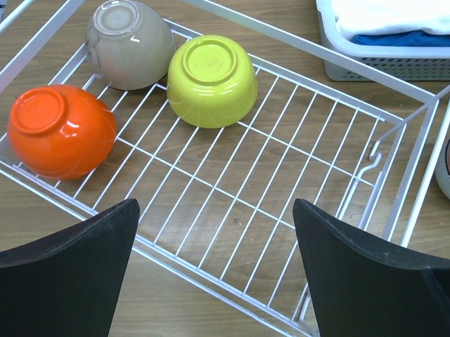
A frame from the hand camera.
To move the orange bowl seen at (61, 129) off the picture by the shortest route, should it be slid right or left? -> left
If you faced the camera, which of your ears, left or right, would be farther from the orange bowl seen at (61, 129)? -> left
